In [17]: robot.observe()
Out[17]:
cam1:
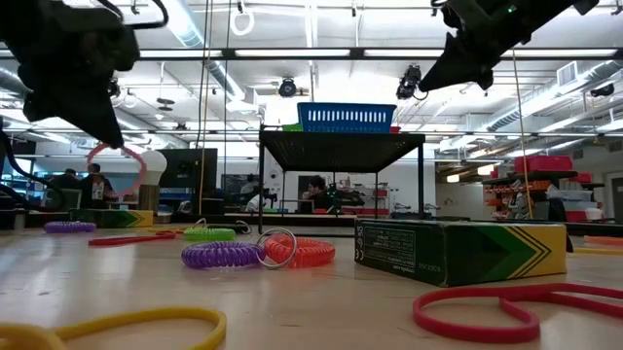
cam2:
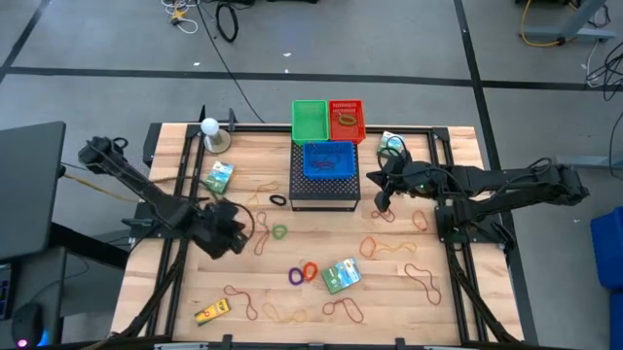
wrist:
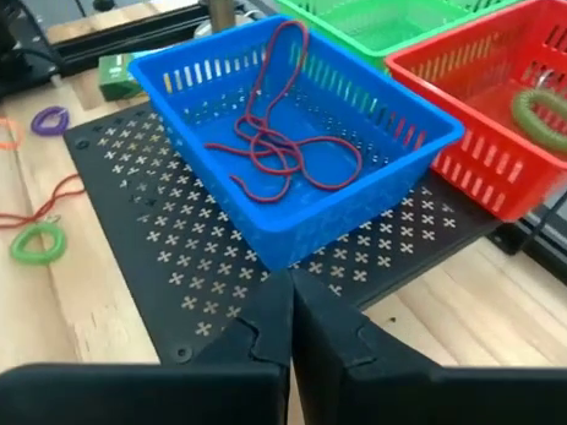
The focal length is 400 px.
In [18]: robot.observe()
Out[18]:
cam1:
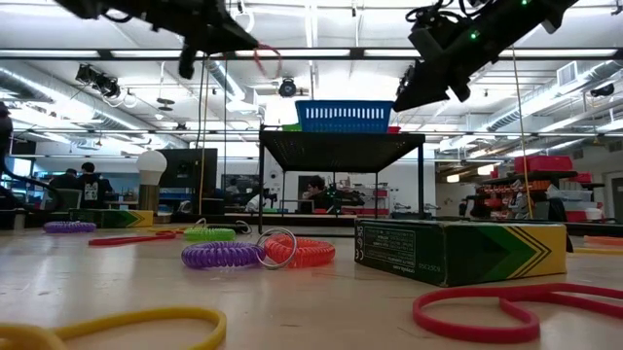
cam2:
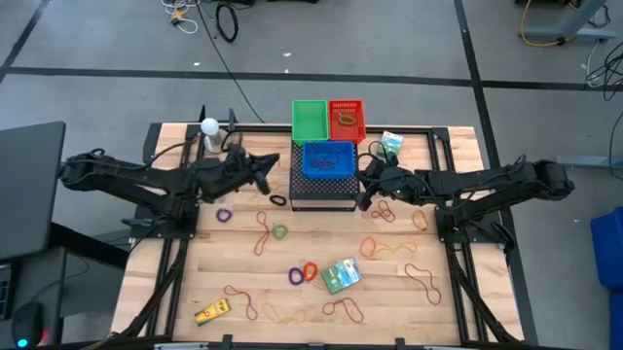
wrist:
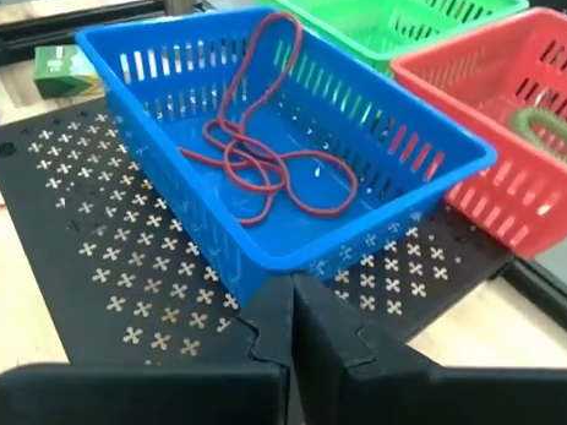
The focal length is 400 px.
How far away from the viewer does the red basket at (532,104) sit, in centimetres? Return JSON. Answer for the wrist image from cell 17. {"estimate_cm": 27.9}
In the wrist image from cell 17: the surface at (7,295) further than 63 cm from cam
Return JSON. {"estimate": false}
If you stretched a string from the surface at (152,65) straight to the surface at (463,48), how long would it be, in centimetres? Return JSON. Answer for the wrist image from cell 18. {"estimate_cm": 16.9}
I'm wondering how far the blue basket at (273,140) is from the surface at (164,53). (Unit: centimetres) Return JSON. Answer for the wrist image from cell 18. {"estimate_cm": 7.4}
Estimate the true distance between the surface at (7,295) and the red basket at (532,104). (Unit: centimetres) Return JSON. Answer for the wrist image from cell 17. {"estimate_cm": 44.5}
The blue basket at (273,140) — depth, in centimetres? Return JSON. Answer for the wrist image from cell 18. {"estimate_cm": 22.8}
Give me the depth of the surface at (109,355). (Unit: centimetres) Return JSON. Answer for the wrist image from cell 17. {"estimate_cm": 30.7}
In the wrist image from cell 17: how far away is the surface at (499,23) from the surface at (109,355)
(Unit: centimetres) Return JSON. {"estimate_cm": 36.9}
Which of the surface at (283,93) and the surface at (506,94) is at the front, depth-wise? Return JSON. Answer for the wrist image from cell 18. {"estimate": "surface at (283,93)"}
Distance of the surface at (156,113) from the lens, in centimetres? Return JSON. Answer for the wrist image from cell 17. {"estimate_cm": 28.8}
